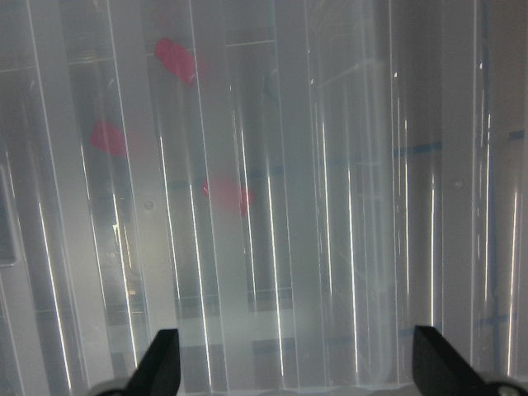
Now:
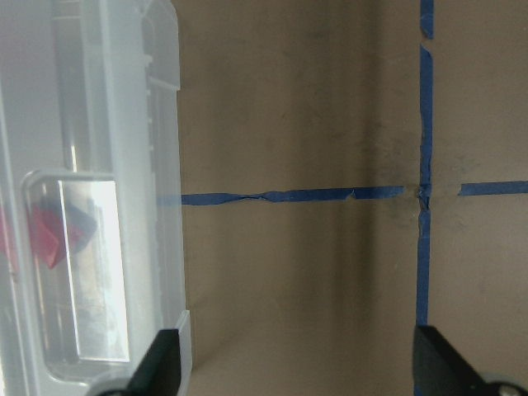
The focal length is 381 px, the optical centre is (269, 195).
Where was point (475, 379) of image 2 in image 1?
on the gripper
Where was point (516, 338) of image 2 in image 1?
out of view
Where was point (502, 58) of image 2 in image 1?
out of view
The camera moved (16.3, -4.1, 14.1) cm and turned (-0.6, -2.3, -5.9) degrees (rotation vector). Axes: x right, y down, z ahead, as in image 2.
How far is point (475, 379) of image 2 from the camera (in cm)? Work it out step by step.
Match in image 1: it moves with the camera, so can't triangulate
Depth ~ 11.1 cm
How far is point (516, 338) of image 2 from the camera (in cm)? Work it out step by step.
Match in image 1: out of view, so can't triangulate
Depth ~ 33.1 cm
